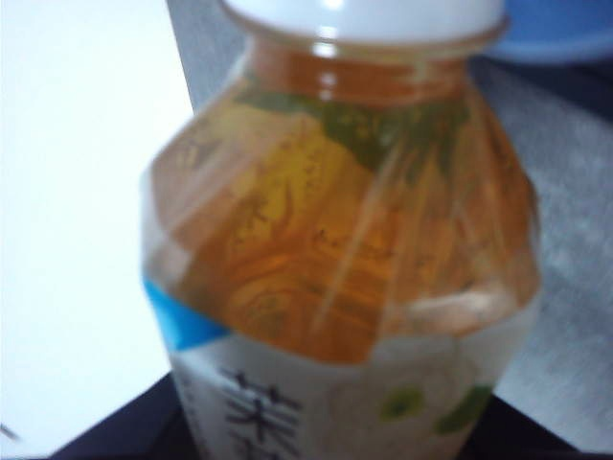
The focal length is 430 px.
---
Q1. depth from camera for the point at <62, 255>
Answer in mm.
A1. 622 millimeters

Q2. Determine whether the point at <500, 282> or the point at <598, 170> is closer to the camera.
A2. the point at <598, 170>

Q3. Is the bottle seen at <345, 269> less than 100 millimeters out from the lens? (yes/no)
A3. no

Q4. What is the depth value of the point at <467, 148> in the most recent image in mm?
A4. 241 millimeters

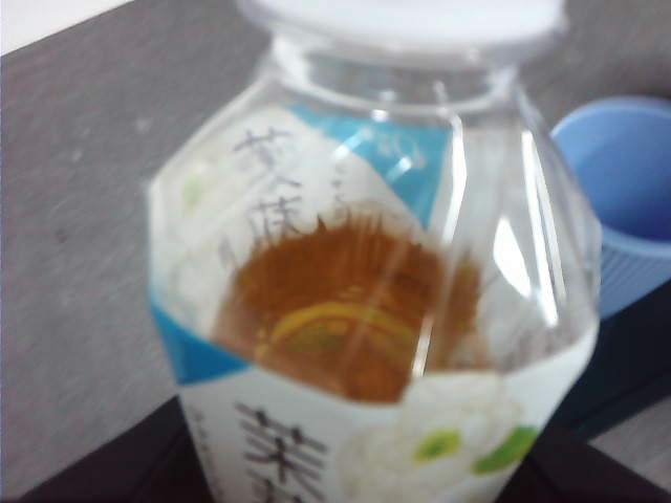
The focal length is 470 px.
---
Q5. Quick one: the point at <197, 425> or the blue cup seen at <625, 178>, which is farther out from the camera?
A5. the blue cup seen at <625, 178>

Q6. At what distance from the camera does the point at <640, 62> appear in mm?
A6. 393 millimeters

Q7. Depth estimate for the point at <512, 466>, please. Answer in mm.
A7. 76 millimeters

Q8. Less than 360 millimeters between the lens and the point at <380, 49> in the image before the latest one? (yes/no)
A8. yes

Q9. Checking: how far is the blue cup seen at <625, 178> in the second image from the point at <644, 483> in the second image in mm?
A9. 234 millimeters

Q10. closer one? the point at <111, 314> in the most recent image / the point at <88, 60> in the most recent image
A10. the point at <111, 314> in the most recent image

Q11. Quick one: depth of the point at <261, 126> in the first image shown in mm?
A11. 297 millimeters

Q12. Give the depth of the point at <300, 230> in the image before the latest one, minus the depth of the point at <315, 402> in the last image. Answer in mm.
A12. 182 millimeters

